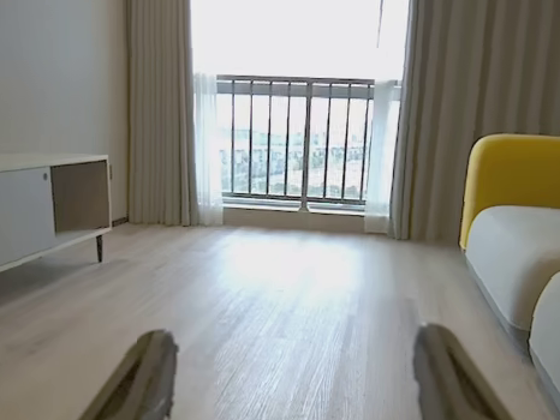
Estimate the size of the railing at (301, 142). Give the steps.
Actual span ~ 91.3 cm
Edge pixels: (229, 140), (369, 145)
Span in the image = sqrt((369 - 229)**2 + (145 - 140)**2) = 140 px
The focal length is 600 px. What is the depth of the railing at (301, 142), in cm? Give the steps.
Depth = focal length * actual span / span in the image = 600 * 91.3 / 140 = 391.3 cm
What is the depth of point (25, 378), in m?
1.597
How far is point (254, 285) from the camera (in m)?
2.534
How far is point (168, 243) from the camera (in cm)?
331.4
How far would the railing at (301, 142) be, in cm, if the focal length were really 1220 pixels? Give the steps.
Depth = focal length * actual span / span in the image = 1220 * 91.3 / 140 = 795.6 cm
